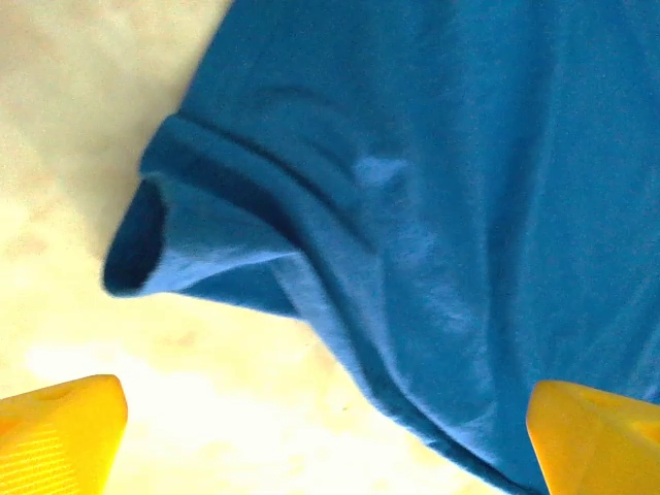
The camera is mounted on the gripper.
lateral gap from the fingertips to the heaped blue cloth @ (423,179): right by 0.050 m
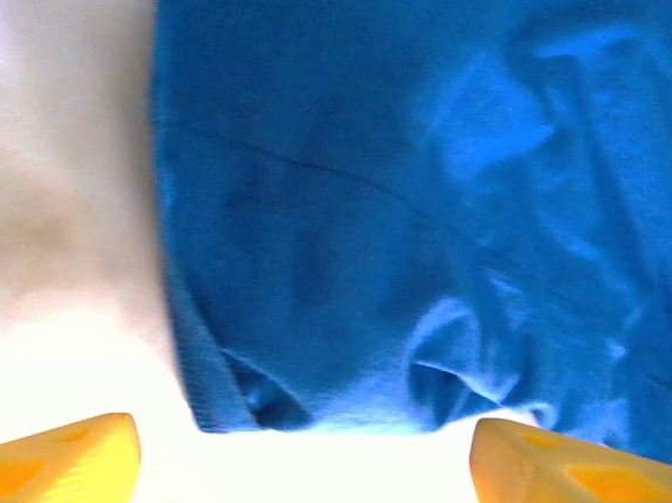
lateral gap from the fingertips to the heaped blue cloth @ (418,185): right by 0.039 m
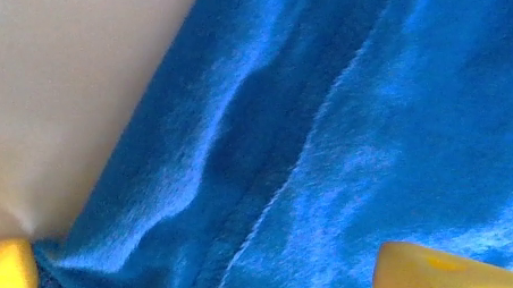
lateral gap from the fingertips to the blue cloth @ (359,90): right by 0.035 m
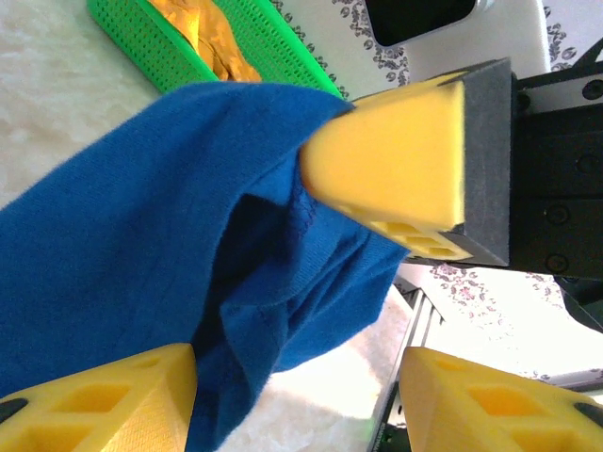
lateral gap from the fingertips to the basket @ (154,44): left by 0.162 m
